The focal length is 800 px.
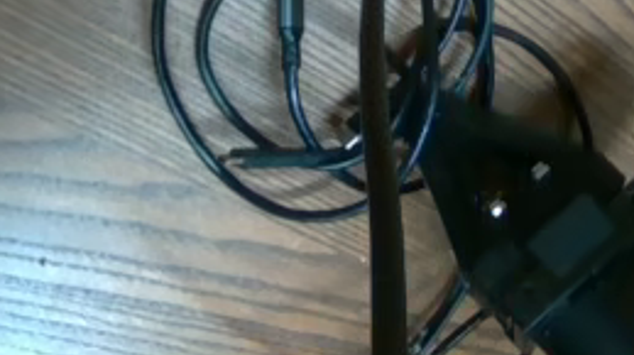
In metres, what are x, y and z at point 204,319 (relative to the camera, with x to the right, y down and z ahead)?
(-0.047, 0.060, 0.354)

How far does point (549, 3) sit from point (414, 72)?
70 millimetres

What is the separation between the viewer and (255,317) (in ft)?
1.180

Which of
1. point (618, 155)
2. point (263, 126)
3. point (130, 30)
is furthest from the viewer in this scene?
point (618, 155)

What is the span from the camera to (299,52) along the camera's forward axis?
31.5 cm

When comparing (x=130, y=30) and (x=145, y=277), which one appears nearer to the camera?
(x=130, y=30)

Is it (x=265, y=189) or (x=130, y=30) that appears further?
(x=265, y=189)

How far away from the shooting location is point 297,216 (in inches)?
13.40

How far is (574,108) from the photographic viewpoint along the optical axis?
1.152 feet

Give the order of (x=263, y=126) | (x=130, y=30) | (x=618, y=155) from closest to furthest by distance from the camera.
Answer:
(x=130, y=30) → (x=263, y=126) → (x=618, y=155)

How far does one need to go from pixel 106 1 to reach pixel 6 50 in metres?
0.039

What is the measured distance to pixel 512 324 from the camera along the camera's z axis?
26.0 cm

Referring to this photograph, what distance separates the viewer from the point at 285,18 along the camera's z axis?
300 mm

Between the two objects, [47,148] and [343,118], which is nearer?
[47,148]

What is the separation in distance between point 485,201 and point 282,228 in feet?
0.315

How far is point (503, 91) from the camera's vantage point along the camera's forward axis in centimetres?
34.1

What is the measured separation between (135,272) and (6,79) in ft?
0.306

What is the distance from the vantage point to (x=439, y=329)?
38.0 cm

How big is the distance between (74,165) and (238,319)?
98 mm

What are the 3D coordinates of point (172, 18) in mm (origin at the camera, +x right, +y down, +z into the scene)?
(-53, -60, 300)

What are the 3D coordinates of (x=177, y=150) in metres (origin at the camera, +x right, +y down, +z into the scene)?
(-0.054, -0.011, 0.321)

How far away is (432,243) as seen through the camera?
364 millimetres

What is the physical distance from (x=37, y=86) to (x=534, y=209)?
0.185 metres
